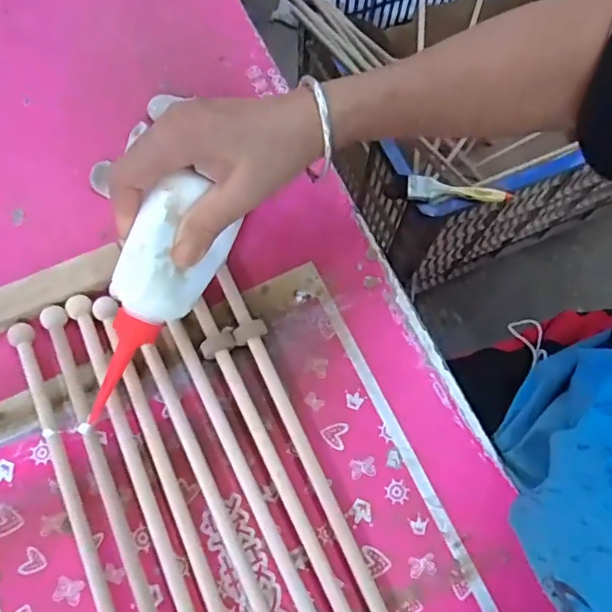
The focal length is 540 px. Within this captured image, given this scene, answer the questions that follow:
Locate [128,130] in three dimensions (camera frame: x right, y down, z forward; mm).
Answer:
(-155, -153, 471)

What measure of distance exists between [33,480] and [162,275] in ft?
0.594

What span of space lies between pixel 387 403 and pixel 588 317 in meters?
0.206

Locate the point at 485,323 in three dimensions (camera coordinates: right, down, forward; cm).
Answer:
(36.7, 3.6, 110.5)

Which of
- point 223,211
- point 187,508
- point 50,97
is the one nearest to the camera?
point 223,211

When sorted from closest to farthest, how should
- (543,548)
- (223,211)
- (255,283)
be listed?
(543,548), (223,211), (255,283)

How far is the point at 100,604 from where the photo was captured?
1.178 ft

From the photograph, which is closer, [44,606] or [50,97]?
[44,606]

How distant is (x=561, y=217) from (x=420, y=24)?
45.2 cm

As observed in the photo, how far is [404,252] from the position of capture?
875 millimetres

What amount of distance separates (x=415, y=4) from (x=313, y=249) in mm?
750

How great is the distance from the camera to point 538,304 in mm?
1108

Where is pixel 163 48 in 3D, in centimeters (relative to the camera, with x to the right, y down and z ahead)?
(-13.2, -23.8, 50.0)

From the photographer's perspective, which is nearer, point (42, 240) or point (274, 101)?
point (274, 101)

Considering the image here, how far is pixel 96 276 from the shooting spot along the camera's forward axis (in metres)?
0.414

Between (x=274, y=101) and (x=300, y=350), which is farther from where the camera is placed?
(x=300, y=350)

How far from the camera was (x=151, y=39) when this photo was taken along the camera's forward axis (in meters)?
0.502

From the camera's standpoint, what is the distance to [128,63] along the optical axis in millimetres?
494

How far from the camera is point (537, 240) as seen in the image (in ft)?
3.591

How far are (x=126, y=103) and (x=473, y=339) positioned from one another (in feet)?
2.760

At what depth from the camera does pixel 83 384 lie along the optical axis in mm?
402

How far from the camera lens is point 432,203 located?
0.729m

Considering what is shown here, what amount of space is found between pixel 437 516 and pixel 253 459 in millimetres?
136
